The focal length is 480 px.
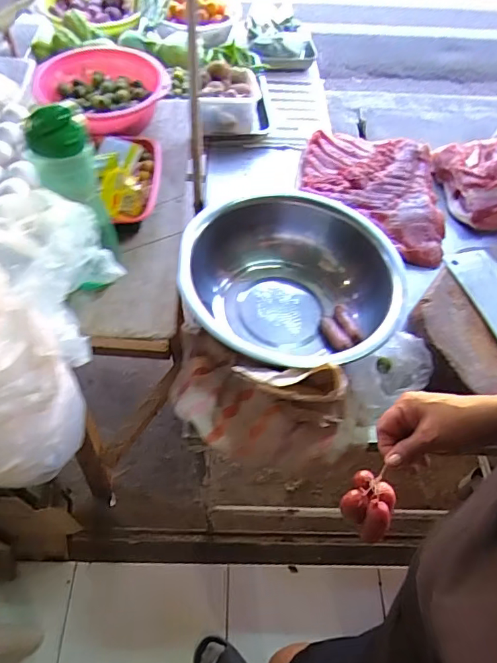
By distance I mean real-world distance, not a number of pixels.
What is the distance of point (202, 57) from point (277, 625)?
55.86 inches

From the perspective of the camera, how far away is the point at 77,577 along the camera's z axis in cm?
116.8

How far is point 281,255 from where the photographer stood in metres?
0.928

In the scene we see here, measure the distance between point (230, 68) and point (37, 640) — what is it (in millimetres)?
1425

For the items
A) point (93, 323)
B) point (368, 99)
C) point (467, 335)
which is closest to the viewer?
point (93, 323)

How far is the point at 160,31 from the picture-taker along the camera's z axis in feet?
3.957

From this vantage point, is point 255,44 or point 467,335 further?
point 255,44

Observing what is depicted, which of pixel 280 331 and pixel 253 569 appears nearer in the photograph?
pixel 280 331

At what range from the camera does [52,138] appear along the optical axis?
21.14 inches

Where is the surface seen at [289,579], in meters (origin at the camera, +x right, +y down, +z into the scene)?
(0.103, 0.626, 1.209)

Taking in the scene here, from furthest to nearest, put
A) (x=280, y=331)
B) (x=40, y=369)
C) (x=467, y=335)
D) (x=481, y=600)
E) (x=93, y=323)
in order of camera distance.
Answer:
(x=280, y=331)
(x=467, y=335)
(x=93, y=323)
(x=40, y=369)
(x=481, y=600)

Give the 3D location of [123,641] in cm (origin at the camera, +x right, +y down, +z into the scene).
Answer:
(-29.1, 71.8, 110.9)

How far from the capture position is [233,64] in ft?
3.998

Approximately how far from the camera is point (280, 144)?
119.5 cm

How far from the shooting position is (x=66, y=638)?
109.4 centimetres

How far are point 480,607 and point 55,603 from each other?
3.899 ft

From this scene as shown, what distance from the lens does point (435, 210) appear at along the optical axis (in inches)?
40.68

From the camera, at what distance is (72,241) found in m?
0.597

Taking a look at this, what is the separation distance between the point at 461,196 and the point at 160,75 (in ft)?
2.268

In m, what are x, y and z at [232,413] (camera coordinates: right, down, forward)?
(-0.024, 0.126, 0.736)

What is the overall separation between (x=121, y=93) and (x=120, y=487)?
3.241 feet

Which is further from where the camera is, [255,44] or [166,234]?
[255,44]

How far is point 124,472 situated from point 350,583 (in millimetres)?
667
